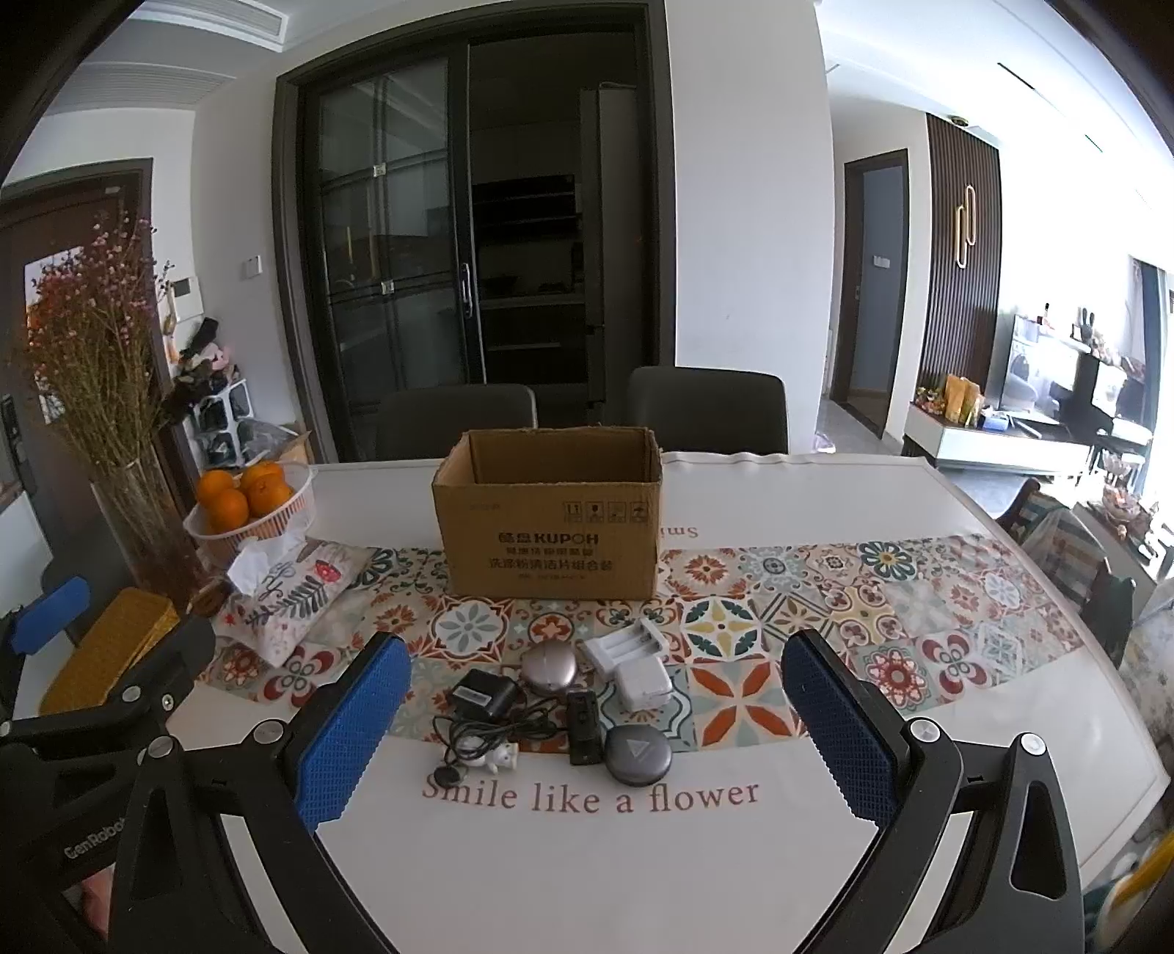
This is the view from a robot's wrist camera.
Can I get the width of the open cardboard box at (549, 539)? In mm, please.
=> 235 millimeters.
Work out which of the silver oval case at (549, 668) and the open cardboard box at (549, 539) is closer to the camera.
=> The silver oval case.
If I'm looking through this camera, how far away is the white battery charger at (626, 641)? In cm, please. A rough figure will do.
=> 44 centimeters.
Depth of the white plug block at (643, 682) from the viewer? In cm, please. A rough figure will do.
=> 37 centimeters.
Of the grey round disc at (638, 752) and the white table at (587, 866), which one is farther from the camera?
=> The grey round disc.
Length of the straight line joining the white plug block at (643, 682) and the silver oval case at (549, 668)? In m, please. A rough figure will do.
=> 0.09 meters.
